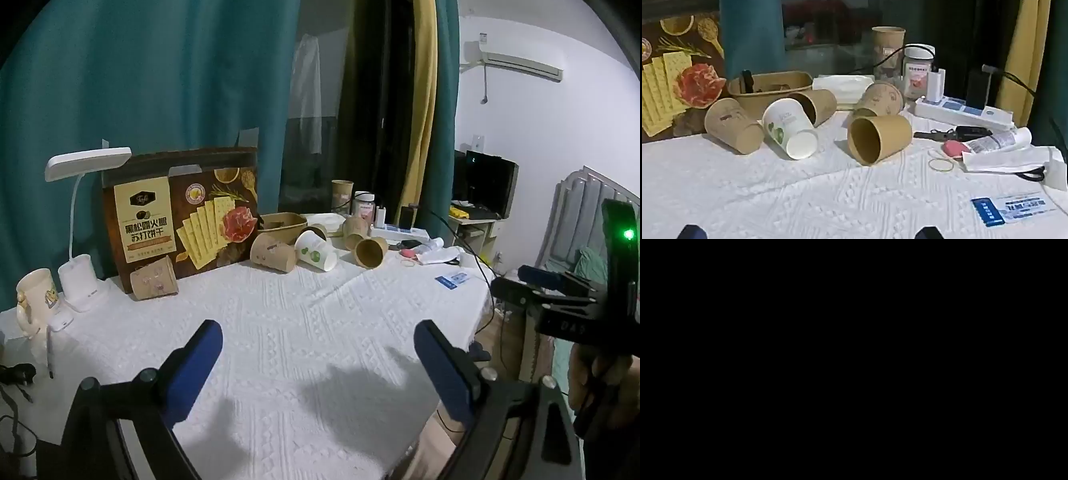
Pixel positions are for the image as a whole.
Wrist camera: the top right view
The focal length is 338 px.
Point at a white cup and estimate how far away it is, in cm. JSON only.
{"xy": [790, 130], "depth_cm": 49.7}
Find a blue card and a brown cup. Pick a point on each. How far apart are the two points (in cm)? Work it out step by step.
Blue card: at (1009, 208), depth ≈ 37.8 cm
Brown cup: at (733, 125), depth ≈ 51.8 cm
Difference across the image ≈ 39.6 cm
Depth difference = 51.8 − 37.8 = 14.0 cm
Straight-line distance = √(difference across the image² + depth difference²) = √(39.6² + 14.0²) = 42.0 cm
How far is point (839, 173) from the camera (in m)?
0.476
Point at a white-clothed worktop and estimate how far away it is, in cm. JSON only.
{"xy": [831, 211], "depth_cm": 40.3}
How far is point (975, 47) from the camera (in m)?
1.077
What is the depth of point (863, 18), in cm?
137.0
